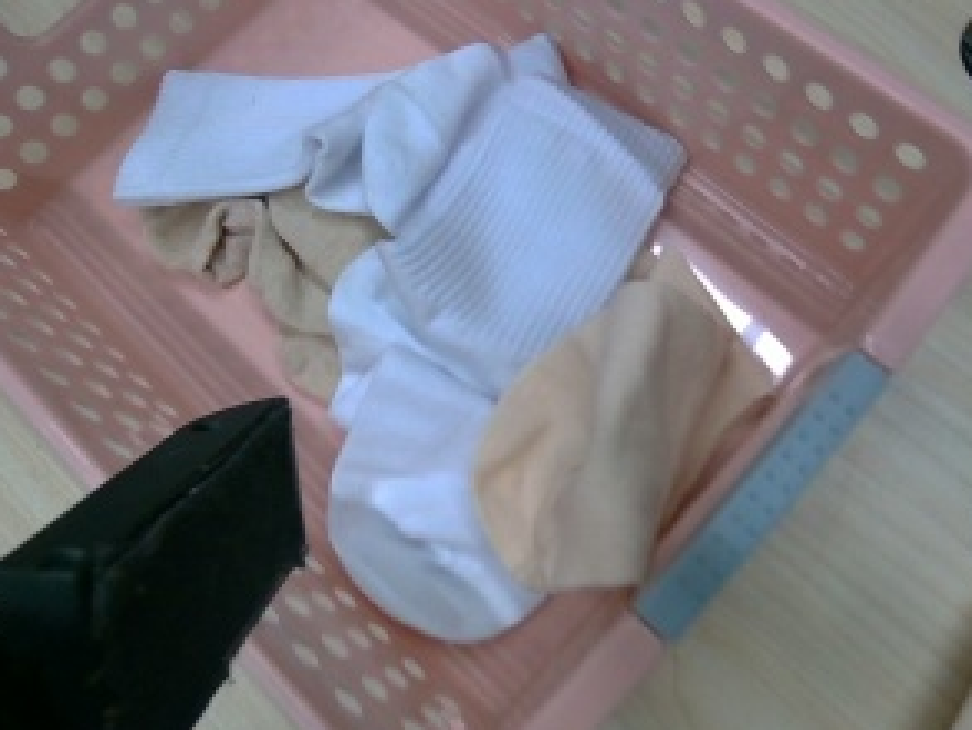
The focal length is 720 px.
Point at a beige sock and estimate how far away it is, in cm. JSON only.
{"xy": [618, 409], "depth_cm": 18.7}
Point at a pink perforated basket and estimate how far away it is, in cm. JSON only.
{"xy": [837, 210], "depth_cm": 23.1}
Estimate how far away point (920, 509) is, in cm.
23.7
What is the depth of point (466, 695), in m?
0.22
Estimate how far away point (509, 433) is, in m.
0.22
